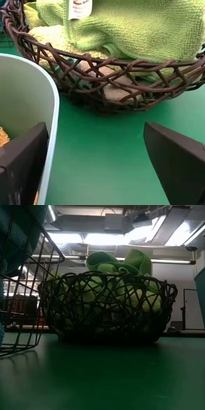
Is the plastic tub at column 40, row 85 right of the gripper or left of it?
Left.
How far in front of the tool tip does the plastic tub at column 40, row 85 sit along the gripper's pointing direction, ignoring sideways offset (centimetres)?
Approximately 3.3 cm.
